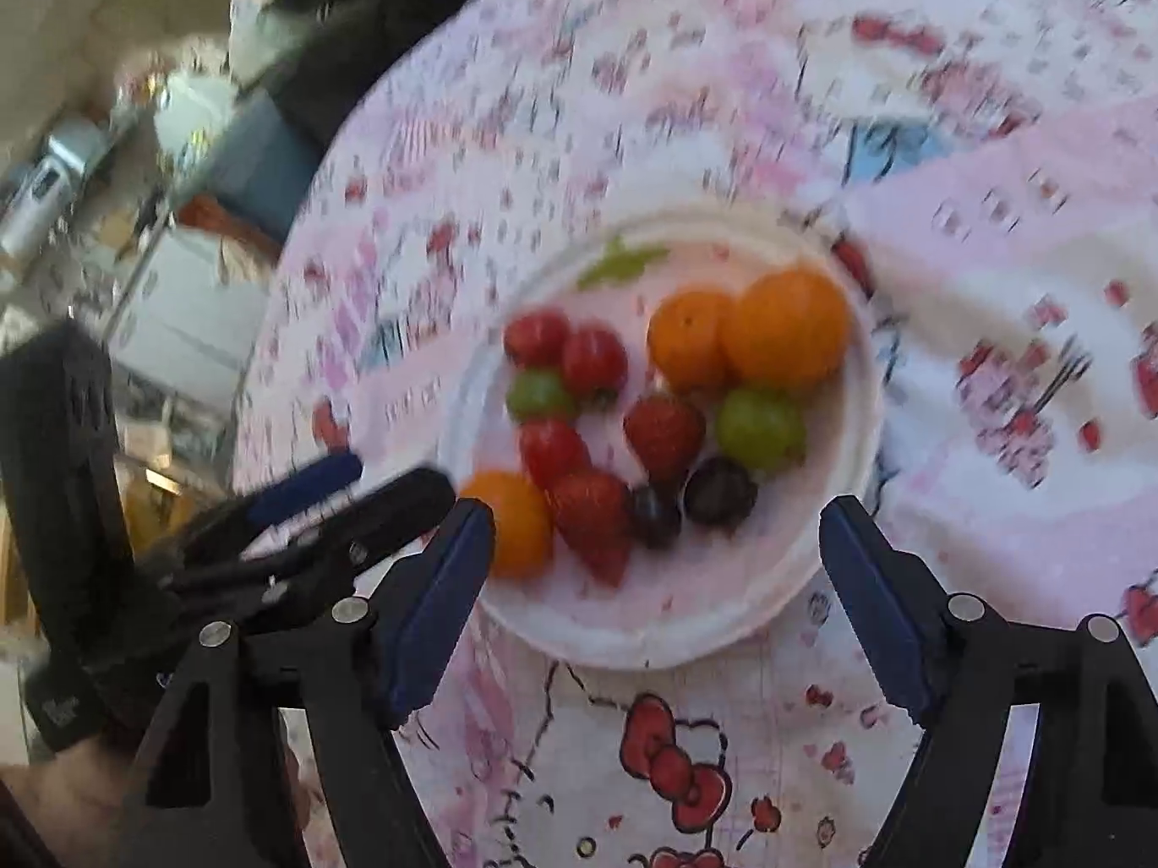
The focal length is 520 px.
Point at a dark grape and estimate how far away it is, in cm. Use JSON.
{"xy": [719, 491], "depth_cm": 17.5}
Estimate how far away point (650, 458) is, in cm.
19.2
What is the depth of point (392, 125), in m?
0.43
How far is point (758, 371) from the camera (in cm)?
17.0
